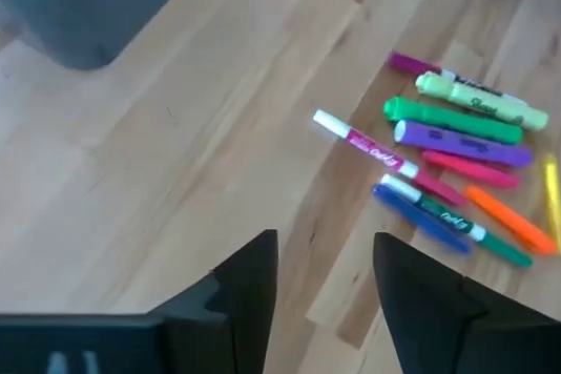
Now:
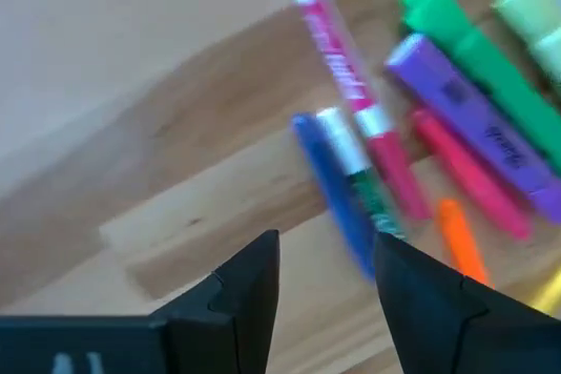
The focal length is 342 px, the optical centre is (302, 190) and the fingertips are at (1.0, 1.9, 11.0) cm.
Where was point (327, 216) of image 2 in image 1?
[418, 232]
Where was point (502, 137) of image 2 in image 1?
[467, 141]
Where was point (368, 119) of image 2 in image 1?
[405, 170]
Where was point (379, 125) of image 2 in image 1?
[413, 170]
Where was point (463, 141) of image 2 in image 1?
[452, 154]
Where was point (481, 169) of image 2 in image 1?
[470, 162]
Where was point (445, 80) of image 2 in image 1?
[427, 132]
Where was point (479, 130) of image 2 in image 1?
[456, 145]
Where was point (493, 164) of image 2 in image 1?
[472, 156]
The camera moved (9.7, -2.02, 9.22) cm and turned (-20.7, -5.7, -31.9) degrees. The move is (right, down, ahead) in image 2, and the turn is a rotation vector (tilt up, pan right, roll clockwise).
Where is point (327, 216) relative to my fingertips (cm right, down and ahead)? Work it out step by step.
Same point in image 1: (418, 232)
Lens distortion: small
Without the rotation = (418, 232) rotated by (20.7, 5.7, 31.9) degrees = (447, 179)
Parallax in x = 447 - 327 = 120 px
Pixels from centre = 447 - 302 = 145 px
Depth = (focal length × move right - pixels from centre × move ahead) / parallax = (342 × 9.7 - 145 × 9.22) / 120 = (3317.4 - 1336.9) / 120 = 1980.5 / 120 = 16.5 cm
Right of the camera = (x - centre x) × depth / focal length = (327 - 302) × 16.5 / 342 = 1.2 cm
Down from the camera = (y - centre y) × depth / focal length = (216 - 190) × 16.5 / 342 = 1.3 cm
Offset = (right, down, depth) - fingertips = (1.2, 1.3, 16.5) - (1.0, 1.9, 11.0) = (0.2, -0.6, 5.5) cm
Would closing now pinch that exact spot? no
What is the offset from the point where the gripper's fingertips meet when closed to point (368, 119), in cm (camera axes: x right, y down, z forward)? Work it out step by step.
Same point in image 1: (405, 170)
Lens distortion: small
Without the rotation = (405, 170) rotated by (20.7, 5.7, 31.9) degrees = (479, 117)
Parallax in x = 479 - 368 = 111 px
Pixels from centre = 479 - 302 = 177 px
Depth = (focal length × move right - pixels from centre × move ahead) / parallax = (342 × 9.7 - 177 × 9.22) / 111 = (3317.4 - 1631.94) / 111 = 1685.46 / 111 = 15.2 cm
Right of the camera = (x - centre x) × depth / focal length = (368 - 302) × 15.2 / 342 = 2.9 cm
Down from the camera = (y - centre y) × depth / focal length = (119 - 190) × 15.2 / 342 = -3.2 cm
Offset = (right, down, depth) - fingertips = (2.9, -3.2, 15.2) - (1.0, 1.9, 11.0) = (1.9, -5.1, 4.2) cm
Would closing now pinch that exact spot? no
